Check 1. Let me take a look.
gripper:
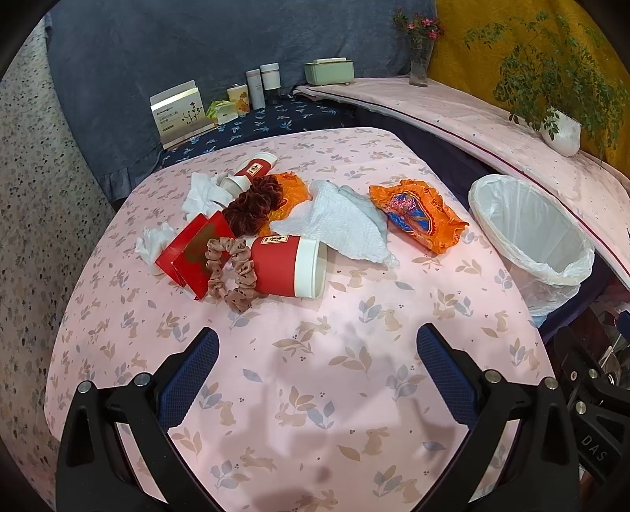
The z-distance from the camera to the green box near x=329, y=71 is 78.2 cm.
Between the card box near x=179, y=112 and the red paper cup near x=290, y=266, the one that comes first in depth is the red paper cup.
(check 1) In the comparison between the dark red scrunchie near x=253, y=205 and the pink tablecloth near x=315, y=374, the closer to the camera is the pink tablecloth.
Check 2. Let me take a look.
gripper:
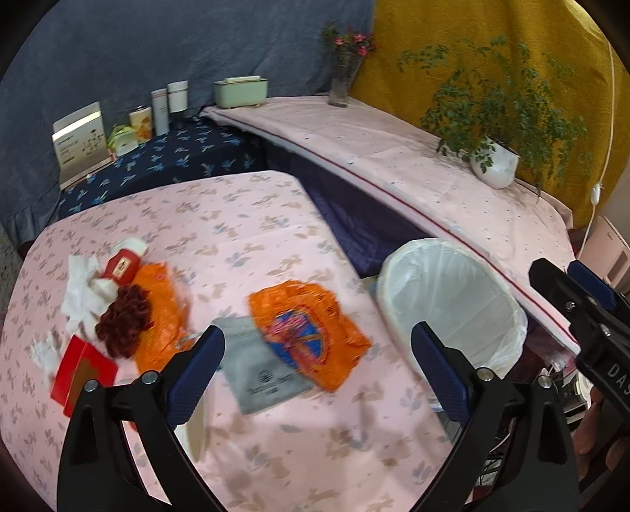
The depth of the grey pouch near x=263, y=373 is 20.5 cm.
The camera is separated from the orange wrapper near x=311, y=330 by 24.3 cm.
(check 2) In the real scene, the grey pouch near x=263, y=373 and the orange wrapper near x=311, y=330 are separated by 6.8 cm, point to point.
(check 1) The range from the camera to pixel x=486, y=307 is 19.7 cm.
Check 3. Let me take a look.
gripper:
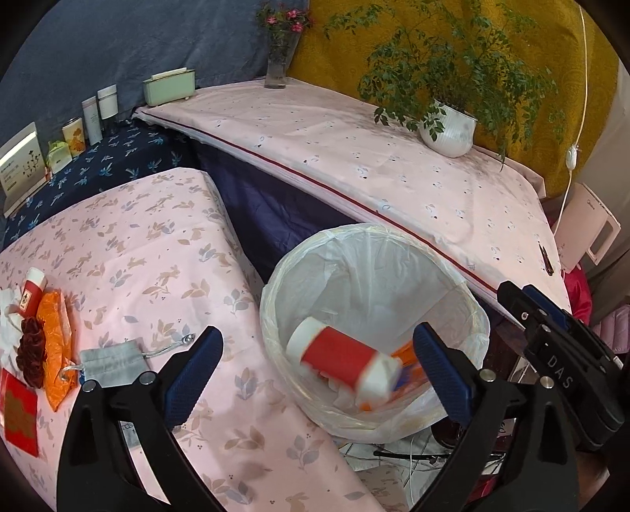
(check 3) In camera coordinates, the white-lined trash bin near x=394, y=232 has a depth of 31.4 cm.
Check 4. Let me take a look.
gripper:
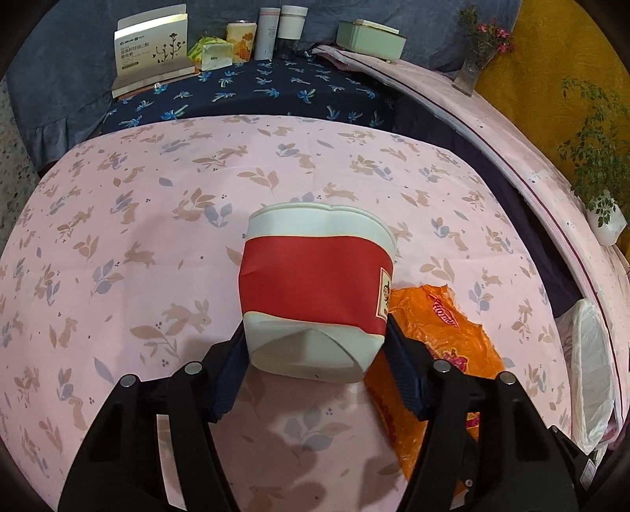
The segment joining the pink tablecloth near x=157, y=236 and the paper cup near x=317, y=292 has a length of 12.2 cm.
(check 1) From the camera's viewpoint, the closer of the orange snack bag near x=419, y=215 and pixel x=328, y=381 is pixel x=328, y=381.
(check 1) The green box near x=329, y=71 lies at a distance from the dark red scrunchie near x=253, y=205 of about 86.3 cm.
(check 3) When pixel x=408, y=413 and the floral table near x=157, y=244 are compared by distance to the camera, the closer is pixel x=408, y=413.
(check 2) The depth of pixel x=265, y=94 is 77.8 cm.
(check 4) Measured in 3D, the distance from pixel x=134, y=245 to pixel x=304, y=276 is 12.8 cm.
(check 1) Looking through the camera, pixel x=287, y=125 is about 70.4 cm away.
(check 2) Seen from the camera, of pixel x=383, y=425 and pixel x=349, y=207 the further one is pixel x=349, y=207.
